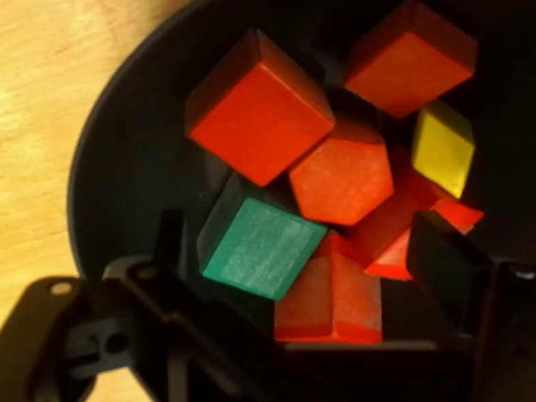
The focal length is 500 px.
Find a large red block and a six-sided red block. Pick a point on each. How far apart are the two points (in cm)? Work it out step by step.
Large red block: pixel (261, 123), depth ≈ 16.6 cm
Six-sided red block: pixel (343, 179), depth ≈ 18.0 cm
Offset across the image ≈ 3.6 cm
Depth offset = 18.0 - 16.6 = 1.4 cm
Straight-line distance = √(offset across the image² + depth offset²) = √(3.6² + 1.4²) = 3.9 cm
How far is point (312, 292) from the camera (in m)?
0.19
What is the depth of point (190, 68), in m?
0.17
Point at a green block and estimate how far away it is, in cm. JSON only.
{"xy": [263, 249], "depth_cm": 19.4}
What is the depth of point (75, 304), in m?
0.10
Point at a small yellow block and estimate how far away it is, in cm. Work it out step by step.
Location: (445, 149)
Opposite edges: (412, 140), (472, 156)
Size in pixels = √((472 - 412)² + (156 - 140)²) = 62 px
Actual size ≈ 2.3 cm
Distance = focal length × actual size / size in pixels = 500 × 2.3 / 62 = 18.5 cm
